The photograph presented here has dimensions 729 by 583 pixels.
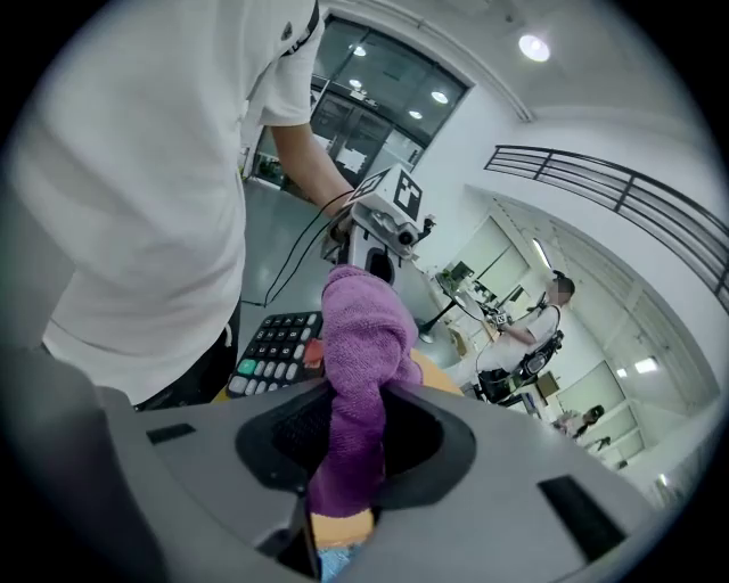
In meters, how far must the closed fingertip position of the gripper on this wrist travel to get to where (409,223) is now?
0.175

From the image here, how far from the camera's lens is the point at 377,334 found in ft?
0.313

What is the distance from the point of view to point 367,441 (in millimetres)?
89

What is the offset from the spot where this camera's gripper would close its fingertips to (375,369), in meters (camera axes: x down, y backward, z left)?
(-0.011, 0.016, -0.015)

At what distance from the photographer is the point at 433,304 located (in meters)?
3.176

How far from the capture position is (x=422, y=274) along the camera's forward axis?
4.088m

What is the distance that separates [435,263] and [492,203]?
84.33 inches

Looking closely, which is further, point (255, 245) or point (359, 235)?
point (255, 245)

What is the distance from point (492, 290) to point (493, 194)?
135.70 inches

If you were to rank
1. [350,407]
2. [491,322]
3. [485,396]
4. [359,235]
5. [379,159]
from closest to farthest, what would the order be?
1. [350,407]
2. [359,235]
3. [485,396]
4. [491,322]
5. [379,159]

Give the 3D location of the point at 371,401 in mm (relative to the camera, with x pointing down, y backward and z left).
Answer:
(61, -88, -6)

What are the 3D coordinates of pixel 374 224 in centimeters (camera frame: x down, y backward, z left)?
(-7.8, -18.7, -1.6)

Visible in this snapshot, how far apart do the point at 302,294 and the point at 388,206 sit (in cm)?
181.2

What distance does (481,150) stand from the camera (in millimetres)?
2679

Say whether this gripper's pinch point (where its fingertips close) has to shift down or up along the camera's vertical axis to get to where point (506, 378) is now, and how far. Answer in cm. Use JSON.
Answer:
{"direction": "down", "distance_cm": 117.4}

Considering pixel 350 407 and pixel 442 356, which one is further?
pixel 442 356

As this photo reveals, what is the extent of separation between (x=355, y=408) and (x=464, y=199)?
4.777 meters

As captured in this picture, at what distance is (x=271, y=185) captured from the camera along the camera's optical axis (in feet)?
11.494

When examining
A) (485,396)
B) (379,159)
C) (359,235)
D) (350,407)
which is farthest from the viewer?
(379,159)

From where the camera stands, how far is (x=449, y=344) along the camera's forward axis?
2.422 m

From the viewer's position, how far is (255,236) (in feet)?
6.892

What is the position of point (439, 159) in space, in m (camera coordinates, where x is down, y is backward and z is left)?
(-2.920, -2.990, -1.711)

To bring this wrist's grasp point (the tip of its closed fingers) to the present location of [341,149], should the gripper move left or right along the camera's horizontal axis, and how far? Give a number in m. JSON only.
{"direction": "left", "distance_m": 0.406}

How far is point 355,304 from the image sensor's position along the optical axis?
0.329ft

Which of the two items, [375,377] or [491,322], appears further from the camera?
[491,322]

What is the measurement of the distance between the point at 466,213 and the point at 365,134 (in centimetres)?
297.4

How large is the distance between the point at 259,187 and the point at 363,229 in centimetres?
446.1
